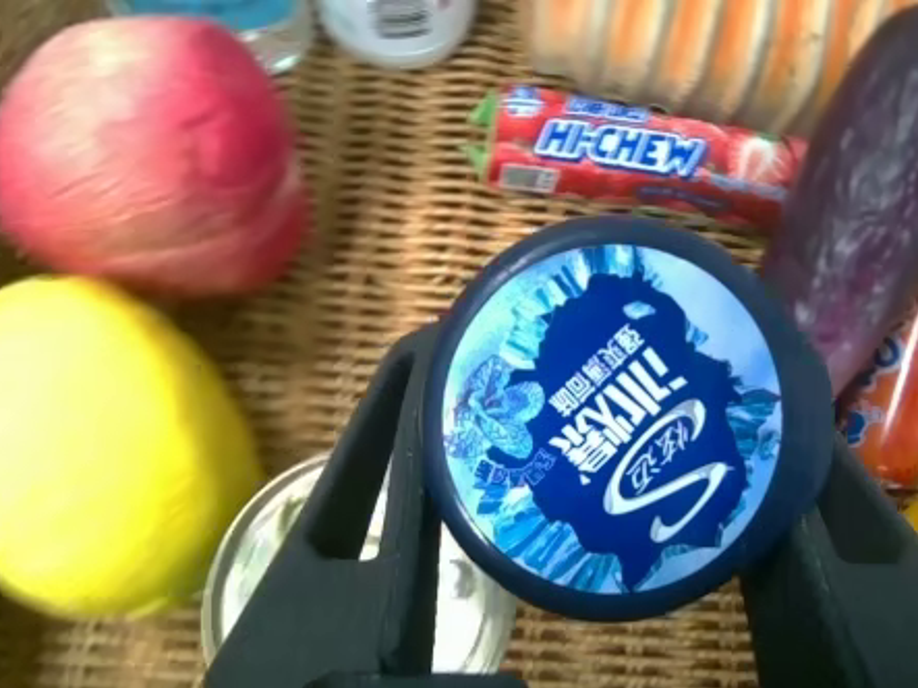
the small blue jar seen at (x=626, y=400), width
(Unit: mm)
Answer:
54 millimetres.
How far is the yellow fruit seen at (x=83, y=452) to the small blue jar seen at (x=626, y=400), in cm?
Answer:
11.4 centimetres.
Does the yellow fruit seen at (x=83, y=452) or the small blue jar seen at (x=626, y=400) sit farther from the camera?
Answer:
The yellow fruit.
